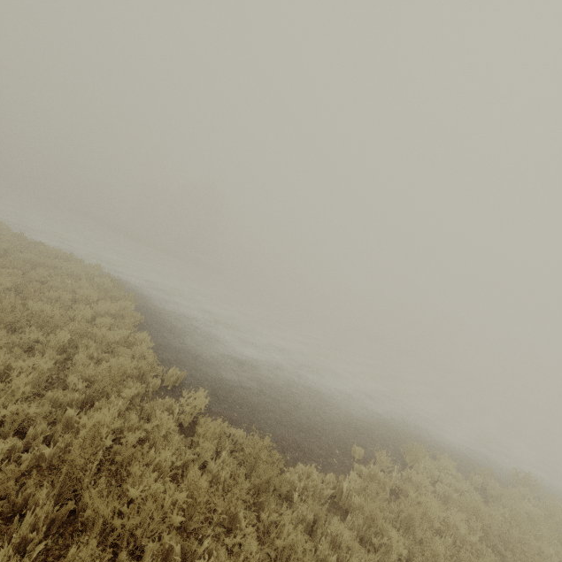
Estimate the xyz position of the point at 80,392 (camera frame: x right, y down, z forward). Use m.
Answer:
(-3.57, 1.99, 5.01)

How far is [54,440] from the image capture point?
3891mm

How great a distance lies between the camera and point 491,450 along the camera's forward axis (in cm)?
1382

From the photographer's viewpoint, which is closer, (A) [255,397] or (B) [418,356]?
(A) [255,397]

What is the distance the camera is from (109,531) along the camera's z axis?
123 inches

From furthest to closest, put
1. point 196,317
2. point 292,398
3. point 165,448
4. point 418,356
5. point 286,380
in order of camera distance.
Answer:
point 418,356 → point 196,317 → point 286,380 → point 292,398 → point 165,448

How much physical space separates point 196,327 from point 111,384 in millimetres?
7619

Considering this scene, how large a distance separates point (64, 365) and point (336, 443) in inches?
270

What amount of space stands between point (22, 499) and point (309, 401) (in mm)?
8043

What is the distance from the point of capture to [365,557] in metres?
4.04

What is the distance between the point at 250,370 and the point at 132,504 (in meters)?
7.32

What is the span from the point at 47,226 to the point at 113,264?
10139 mm

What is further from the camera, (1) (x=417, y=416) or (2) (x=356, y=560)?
(1) (x=417, y=416)

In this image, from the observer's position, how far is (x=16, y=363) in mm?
4550

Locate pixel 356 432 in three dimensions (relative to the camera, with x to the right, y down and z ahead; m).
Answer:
(2.38, 4.82, 8.97)

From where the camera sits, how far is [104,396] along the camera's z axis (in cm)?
512

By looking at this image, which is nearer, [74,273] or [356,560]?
[356,560]

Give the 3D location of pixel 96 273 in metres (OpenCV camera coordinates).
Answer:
(-8.36, -0.30, 12.78)

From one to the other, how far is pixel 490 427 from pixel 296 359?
16640 millimetres

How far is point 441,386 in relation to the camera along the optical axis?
32.7 meters

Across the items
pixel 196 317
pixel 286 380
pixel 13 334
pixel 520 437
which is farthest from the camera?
pixel 520 437

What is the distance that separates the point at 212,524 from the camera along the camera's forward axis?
11.5 ft
